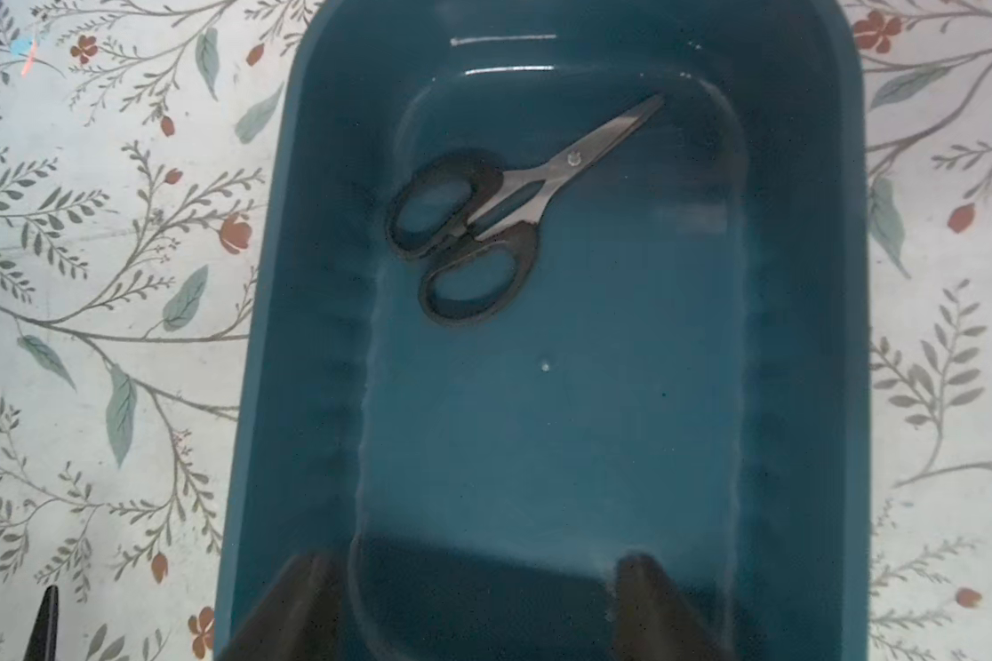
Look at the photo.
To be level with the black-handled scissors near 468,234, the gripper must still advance 6 inches.
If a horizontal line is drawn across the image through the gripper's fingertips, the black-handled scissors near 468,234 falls above it.
